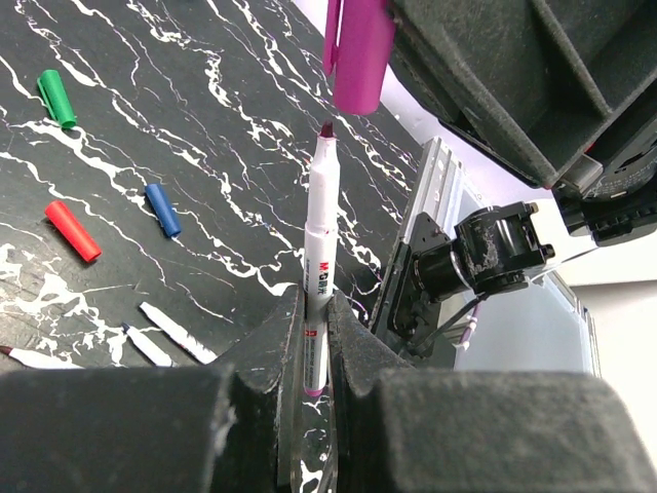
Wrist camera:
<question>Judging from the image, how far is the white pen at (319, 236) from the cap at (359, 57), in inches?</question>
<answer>2.0</answer>
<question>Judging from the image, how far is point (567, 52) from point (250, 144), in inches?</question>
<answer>13.2</answer>
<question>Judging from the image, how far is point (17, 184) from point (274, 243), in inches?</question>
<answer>7.7</answer>
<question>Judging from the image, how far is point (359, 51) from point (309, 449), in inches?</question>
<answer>12.3</answer>
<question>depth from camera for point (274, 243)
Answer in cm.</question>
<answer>37.4</answer>
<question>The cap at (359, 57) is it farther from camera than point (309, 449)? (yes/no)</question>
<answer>No.</answer>
